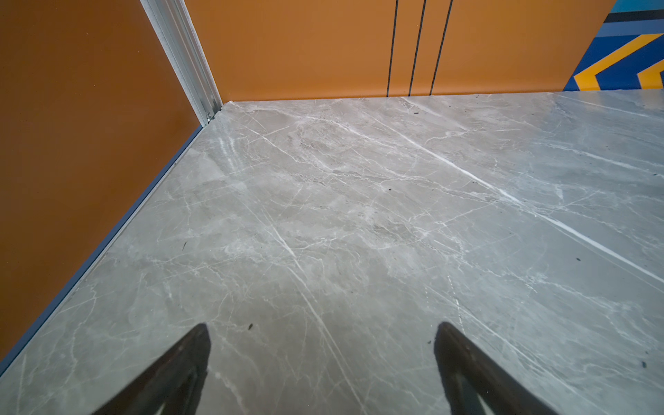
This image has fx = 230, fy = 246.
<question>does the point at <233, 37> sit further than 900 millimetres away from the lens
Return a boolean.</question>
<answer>false</answer>
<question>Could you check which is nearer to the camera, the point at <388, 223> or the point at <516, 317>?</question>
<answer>That would be the point at <516, 317>.</answer>
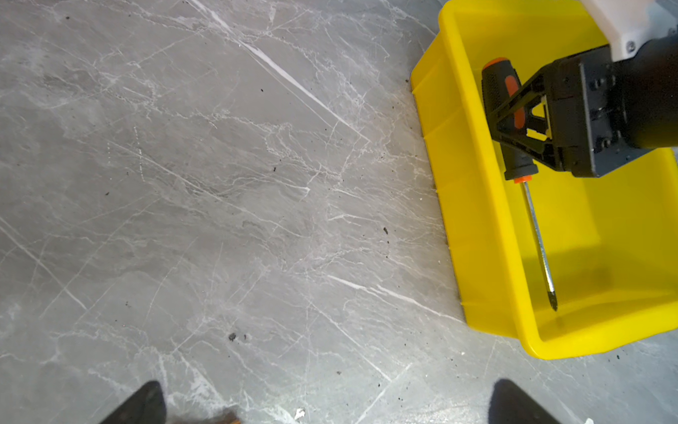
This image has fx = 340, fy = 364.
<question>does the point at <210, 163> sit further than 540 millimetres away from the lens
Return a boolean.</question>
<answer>false</answer>
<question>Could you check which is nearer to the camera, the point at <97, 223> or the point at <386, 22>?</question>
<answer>That would be the point at <97, 223>.</answer>
